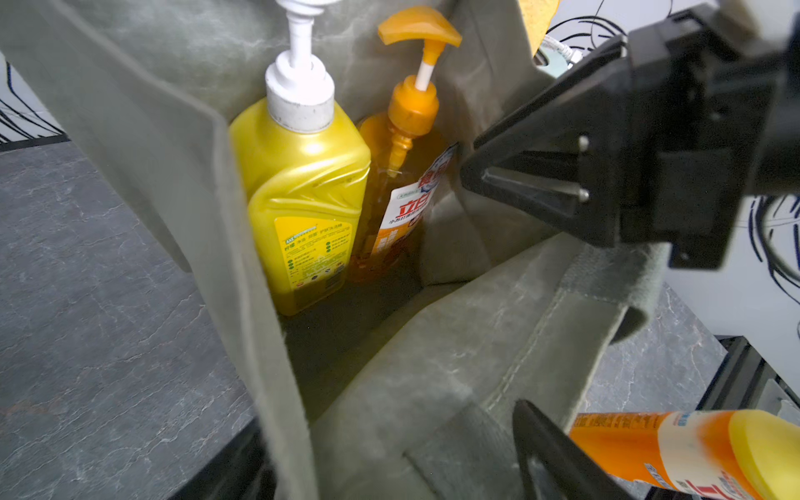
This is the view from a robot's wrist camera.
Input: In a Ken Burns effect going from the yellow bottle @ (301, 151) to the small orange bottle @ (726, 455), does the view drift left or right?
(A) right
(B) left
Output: (A)
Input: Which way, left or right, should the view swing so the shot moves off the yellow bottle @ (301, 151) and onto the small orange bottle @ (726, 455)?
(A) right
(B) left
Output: (A)
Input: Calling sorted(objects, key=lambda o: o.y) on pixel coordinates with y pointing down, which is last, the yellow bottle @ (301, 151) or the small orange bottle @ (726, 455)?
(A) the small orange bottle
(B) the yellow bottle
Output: (A)
